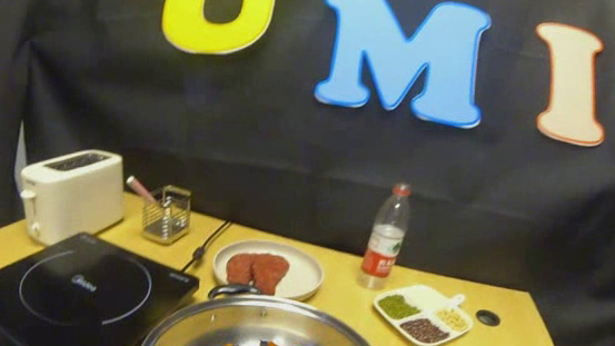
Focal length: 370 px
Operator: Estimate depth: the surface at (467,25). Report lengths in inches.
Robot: ~25.7 in.
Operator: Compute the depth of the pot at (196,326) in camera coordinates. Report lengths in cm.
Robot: ~38.3 cm.
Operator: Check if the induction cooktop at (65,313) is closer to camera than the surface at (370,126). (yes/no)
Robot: Yes.
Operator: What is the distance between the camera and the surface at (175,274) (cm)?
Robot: ~49.4 cm.
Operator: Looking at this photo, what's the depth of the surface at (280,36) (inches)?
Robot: ~29.4 in.
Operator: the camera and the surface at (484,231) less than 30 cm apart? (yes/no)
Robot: No.
